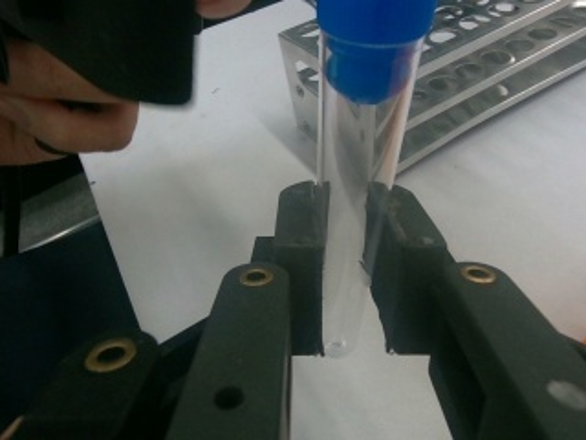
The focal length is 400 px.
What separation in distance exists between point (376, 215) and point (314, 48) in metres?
0.192

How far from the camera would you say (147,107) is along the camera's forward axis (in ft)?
1.245

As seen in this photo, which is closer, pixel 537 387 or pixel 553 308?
pixel 537 387

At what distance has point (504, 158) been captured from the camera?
9.81 inches

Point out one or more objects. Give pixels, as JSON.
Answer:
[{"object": "blue cap", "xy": [370, 61]}]

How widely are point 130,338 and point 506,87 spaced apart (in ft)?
0.933

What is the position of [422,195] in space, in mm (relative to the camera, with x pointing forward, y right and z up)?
(241, 80, 15)

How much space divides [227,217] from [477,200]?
154 mm

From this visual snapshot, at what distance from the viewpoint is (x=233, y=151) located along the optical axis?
1.012 feet

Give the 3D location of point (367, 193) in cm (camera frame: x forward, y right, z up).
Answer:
(7.6, 1.4, 0.5)

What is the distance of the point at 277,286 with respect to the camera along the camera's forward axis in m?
0.071

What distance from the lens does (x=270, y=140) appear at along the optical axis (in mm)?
308

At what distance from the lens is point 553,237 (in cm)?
20.4

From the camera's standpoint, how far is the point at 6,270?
0.313 m

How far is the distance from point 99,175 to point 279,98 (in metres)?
0.159

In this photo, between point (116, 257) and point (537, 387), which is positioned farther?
point (116, 257)

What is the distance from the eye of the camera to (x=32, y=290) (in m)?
0.295
